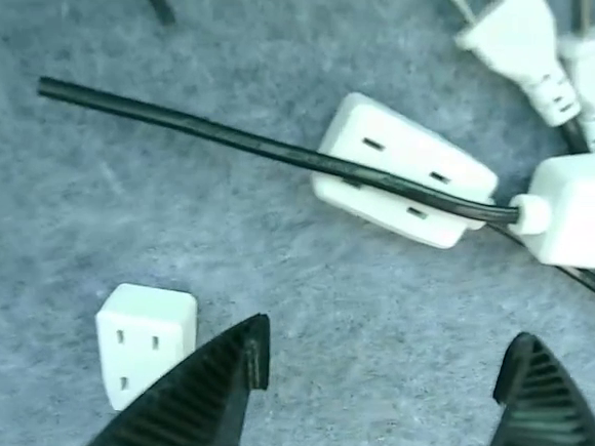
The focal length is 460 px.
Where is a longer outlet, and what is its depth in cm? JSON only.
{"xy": [404, 169], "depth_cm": 13.3}
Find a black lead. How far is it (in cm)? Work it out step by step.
Location: (188, 125)
Edges: (38, 82), (516, 220)
Size in pixels = √((516 - 38)² + (220 - 82)²) = 498 px
Real size ≈ 13.9 cm
Distance = focal length · real size / size in pixels = 460 · 13.9 / 498 = 12.8 cm
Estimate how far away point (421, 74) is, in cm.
13.9
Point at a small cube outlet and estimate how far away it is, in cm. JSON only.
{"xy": [146, 332], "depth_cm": 16.2}
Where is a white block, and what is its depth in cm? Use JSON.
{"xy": [580, 210], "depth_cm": 13.0}
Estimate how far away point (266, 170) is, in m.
0.152
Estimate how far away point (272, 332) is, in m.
0.185
